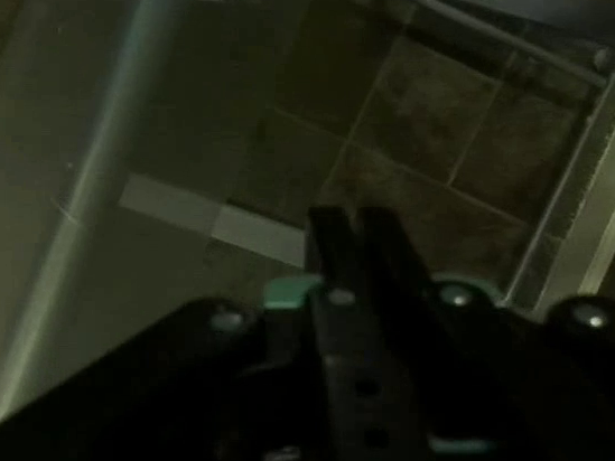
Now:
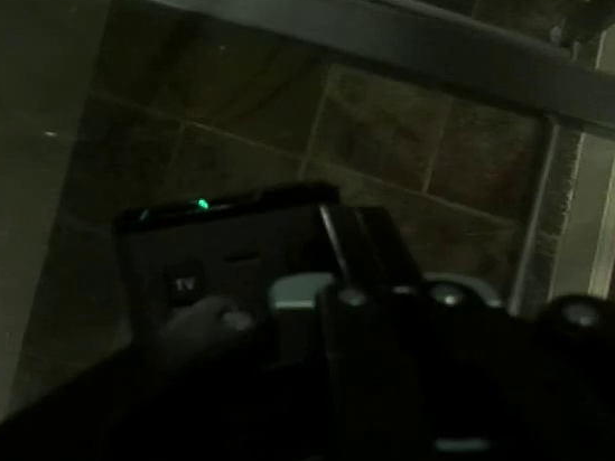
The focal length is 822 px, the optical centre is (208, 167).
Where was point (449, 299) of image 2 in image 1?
on the gripper
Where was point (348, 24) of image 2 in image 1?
hidden
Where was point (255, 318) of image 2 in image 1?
on the gripper
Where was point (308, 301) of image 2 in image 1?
on the gripper
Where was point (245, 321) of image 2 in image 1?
on the gripper
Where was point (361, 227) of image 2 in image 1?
on the gripper
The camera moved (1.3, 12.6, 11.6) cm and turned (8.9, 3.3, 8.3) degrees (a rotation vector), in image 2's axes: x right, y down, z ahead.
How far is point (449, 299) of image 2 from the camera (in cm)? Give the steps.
Match in image 1: it moves with the camera, so can't triangulate
Depth ≈ 12.6 cm
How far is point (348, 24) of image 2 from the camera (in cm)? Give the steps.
Match in image 1: hidden, so can't triangulate
Depth ≈ 22.0 cm
